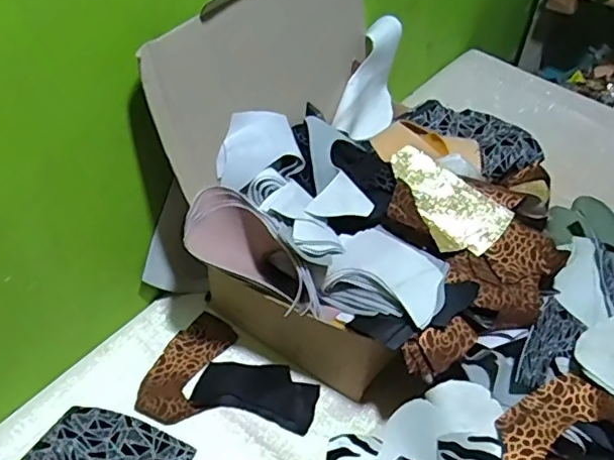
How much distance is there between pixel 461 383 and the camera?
0.498m

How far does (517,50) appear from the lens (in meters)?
1.202

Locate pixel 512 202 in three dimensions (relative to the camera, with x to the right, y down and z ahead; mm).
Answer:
(197, -27, 540)

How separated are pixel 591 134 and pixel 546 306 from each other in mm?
444

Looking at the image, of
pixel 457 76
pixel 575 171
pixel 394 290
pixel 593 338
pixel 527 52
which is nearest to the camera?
pixel 394 290

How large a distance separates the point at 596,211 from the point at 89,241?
1.923 ft

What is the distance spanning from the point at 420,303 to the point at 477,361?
91mm

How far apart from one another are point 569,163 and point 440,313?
1.632 feet

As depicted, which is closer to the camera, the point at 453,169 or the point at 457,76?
the point at 453,169

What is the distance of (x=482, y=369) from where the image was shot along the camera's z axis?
51.9 cm

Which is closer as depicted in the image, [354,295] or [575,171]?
[354,295]

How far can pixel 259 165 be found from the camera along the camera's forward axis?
0.563 meters

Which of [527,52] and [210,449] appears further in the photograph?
[527,52]

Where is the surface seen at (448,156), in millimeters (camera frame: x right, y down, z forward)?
(143, -73, 569)

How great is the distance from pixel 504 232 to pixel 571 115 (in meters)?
0.442

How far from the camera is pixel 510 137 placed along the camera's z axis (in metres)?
0.623

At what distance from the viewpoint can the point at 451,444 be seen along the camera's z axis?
476 mm

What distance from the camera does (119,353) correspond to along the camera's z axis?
59.5 cm

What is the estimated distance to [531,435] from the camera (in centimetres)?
47.3

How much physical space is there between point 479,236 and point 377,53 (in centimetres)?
27.4

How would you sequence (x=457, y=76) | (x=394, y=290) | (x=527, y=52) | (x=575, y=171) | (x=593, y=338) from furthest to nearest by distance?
(x=527, y=52)
(x=457, y=76)
(x=575, y=171)
(x=593, y=338)
(x=394, y=290)

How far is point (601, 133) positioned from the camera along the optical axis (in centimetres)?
86.2

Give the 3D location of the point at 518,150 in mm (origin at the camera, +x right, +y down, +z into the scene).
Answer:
(230, -86, 612)
